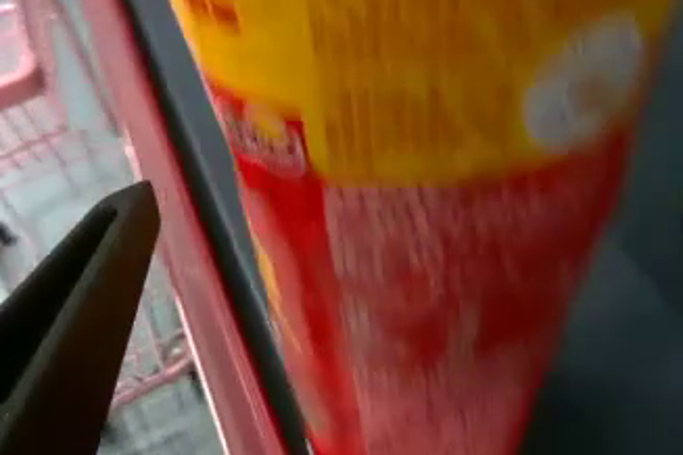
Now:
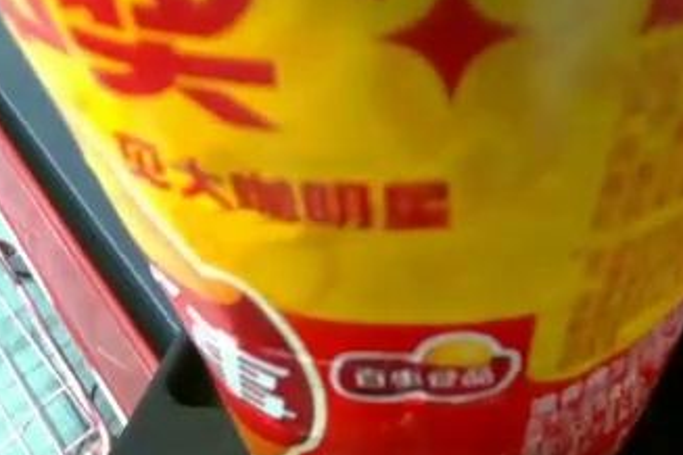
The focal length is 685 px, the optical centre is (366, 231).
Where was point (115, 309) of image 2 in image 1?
[185, 202]
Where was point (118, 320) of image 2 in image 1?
[185, 210]
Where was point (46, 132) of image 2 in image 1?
[165, 43]
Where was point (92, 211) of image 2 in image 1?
[185, 117]
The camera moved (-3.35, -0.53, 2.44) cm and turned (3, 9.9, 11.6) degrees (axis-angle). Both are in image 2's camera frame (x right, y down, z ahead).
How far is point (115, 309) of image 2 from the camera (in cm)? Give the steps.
In image 1: (185, 202)
Lens distortion: small
Without the rotation = (185, 202) rotated by (-3, -9.9, -11.6) degrees = (53, 289)
Disparity in x = 53 − 115 = -62 px
Pixels from centre = 53 − 366 = -313 px
Depth = (focal length × move right − pixels from centre × move ahead) ÷ disparity = (685 × (-3.35) − (-313) × 2.44) ÷ (-62) = (-2294.75 − (-763.72)) ÷ (-62) = -1531.03 ÷ (-62) = 24.7 cm
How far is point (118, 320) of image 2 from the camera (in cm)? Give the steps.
In image 1: (185, 210)
Lens distortion: small
Without the rotation = (185, 210) rotated by (-3, -9.9, -11.6) degrees = (55, 297)
Disparity in x = 55 − 118 = -63 px
Pixels from centre = 55 − 366 = -311 px
Depth = (focal length × move right − pixels from centre × move ahead) ÷ disparity = (685 × (-3.35) − (-311) × 2.44) ÷ (-63) = (-2294.75 − (-758.84)) ÷ (-63) = -1535.91 ÷ (-63) = 24.4 cm
